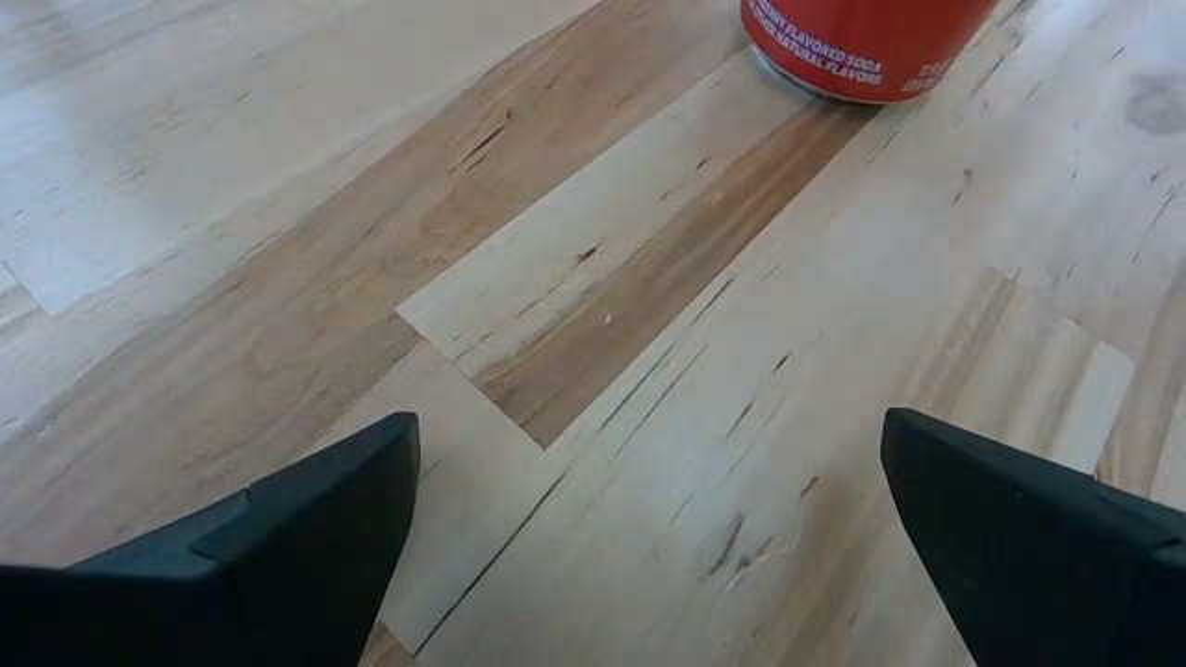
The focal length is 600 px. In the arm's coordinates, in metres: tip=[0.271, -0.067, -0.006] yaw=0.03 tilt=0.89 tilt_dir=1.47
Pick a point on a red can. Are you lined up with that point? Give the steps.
Red can: at (866, 49)
Going straight down, the gripper lands at: (639, 462)
Gap right in the image ≈ 0.059 m
Gap up in the image ≈ 0.106 m
Image right, in the arm's axes = (cos(yaw), sin(yaw)) = (cos(0.03), sin(0.03)) = (1.000, 0.030)
Image up, in the arm's axes = (-sin(yaw), cos(yaw)) = (-0.030, 1.000)
Move = gap right × image right + gap up × image up = 0.059 × (1.000, 0.030) + 0.106 × (-0.030, 1.000) = (0.056, 0.108) m
Target = tip + move = (0.271, -0.067) + (0.056, 0.108) = (0.327, 0.041) m
Distance to move = √(0.056² + 0.108²) = 0.122 m
Lined up (within 0.02 m)? 0.122 ≥ 0.02, so no
